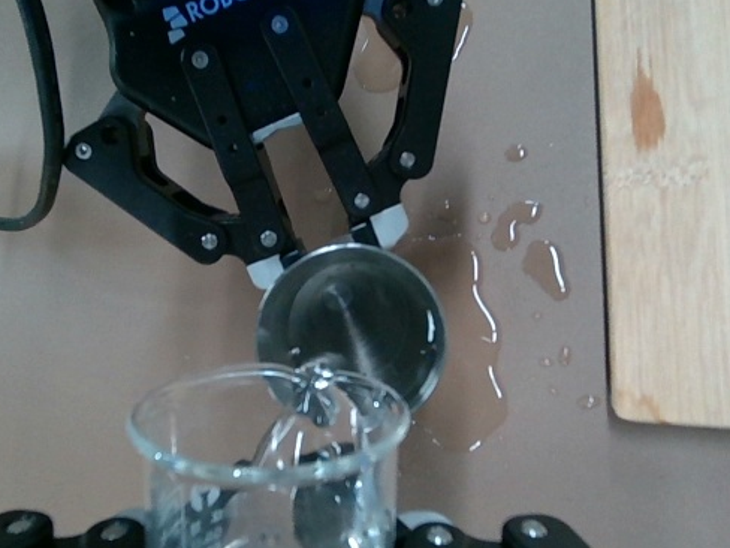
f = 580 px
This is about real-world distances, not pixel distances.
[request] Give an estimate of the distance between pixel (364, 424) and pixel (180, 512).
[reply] The distance is about 5.8 cm.
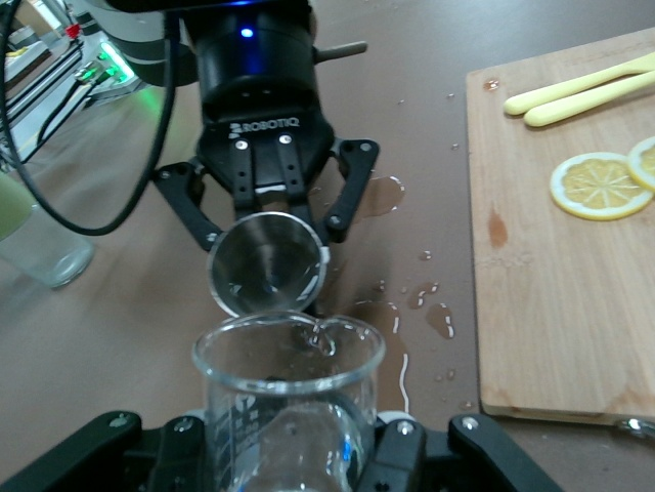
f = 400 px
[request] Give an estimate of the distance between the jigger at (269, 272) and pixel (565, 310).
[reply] The distance is about 16.6 cm.
